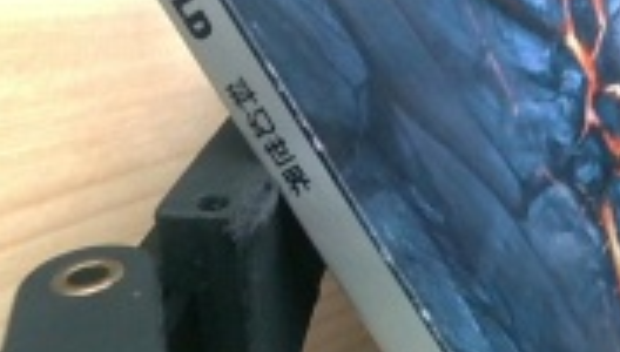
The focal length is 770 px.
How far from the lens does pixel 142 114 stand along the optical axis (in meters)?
0.245

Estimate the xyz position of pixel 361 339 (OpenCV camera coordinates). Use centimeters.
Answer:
(1.4, 4.0, 19.6)

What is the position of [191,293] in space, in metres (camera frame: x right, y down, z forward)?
(-0.010, 0.010, 0.074)

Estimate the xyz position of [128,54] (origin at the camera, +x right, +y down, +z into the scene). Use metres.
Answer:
(-0.058, -0.040, 0.261)

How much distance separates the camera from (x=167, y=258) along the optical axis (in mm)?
74

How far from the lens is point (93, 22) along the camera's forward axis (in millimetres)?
269

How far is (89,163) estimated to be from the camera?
0.228m

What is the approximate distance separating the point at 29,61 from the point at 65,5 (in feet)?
0.100

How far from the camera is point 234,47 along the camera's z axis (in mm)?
74

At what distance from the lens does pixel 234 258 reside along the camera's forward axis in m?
0.072

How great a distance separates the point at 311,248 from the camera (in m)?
0.089

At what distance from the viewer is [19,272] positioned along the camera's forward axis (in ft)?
0.666

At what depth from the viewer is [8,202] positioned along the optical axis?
0.216m
